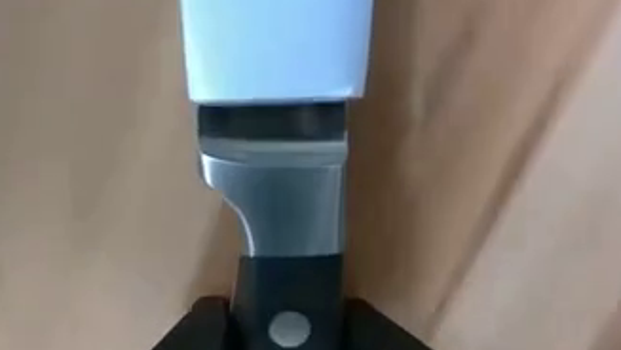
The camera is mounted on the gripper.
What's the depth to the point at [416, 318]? 9.6 cm.
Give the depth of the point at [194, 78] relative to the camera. 7.2 cm.
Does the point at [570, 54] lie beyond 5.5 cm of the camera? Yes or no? Yes.
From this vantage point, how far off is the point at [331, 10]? 6.9 cm.
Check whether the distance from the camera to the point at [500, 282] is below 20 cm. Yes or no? Yes.
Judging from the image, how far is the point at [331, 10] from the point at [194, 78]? 1.7 cm.
